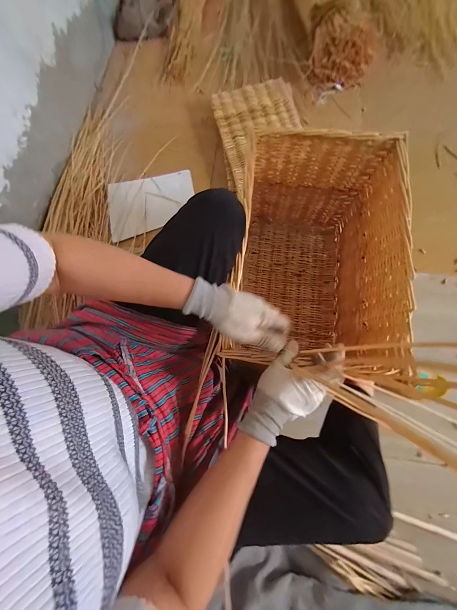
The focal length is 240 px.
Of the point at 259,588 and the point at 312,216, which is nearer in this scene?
the point at 259,588

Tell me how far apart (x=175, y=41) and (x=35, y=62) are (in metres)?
0.623

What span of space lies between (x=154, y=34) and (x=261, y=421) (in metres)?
1.810

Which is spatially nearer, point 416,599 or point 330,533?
point 330,533

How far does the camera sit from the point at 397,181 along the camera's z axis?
506 mm

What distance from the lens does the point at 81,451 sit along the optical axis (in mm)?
214

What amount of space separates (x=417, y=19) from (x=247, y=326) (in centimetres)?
175.1

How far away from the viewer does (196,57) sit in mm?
1120

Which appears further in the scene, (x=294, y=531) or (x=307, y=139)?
(x=307, y=139)

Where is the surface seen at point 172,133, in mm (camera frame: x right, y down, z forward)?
(-241, -744, 1043)

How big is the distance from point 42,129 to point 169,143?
53.7 cm

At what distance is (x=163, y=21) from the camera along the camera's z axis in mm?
1163

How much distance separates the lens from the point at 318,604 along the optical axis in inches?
22.41

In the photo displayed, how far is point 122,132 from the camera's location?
3.421 feet

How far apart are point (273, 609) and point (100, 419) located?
65.5cm

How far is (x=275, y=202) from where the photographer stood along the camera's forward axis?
790mm

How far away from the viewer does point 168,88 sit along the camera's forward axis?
1.130m

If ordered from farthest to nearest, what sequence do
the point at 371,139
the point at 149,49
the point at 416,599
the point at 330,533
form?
the point at 149,49 > the point at 416,599 > the point at 371,139 > the point at 330,533

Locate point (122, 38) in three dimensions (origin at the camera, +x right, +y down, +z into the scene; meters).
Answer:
(-0.542, -1.362, 1.228)

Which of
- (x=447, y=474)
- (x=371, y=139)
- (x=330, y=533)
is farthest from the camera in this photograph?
(x=447, y=474)

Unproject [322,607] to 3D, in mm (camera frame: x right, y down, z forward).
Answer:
(221, 709, 563)

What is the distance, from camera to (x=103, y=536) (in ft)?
0.643

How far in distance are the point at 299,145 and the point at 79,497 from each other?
2.343ft
